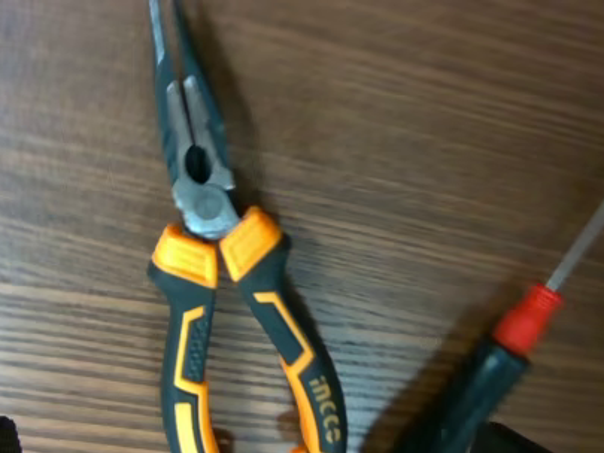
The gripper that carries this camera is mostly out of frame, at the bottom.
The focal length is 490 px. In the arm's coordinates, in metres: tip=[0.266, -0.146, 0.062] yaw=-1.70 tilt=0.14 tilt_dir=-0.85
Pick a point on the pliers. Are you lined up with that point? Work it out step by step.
Pliers: pixel (248, 237)
Going straight down, the gripper lands at: (227, 302)
Gap right in the picture: about 0.005 m
Gap up in the picture: about 0.027 m
Picture right, in the arm's axes = (cos(yaw), sin(yaw)) = (cos(-1.70), sin(-1.70)) = (-0.129, -0.992)
Picture up, in the arm's axes = (-sin(yaw), cos(yaw)) = (0.992, -0.129)
Move = gap right * picture right + gap up * picture up = 0.005 * (-0.129, -0.992) + 0.027 * (0.992, -0.129) = (0.026, -0.008) m
Goal = tip + move = (0.266, -0.146) + (0.026, -0.008) = (0.292, -0.154) m
Length of the move = sqrt(0.026^2 + (-0.008)^2) = 0.027 m
Lined up (within 0.02 m)? 0.027 >= 0.02, so no
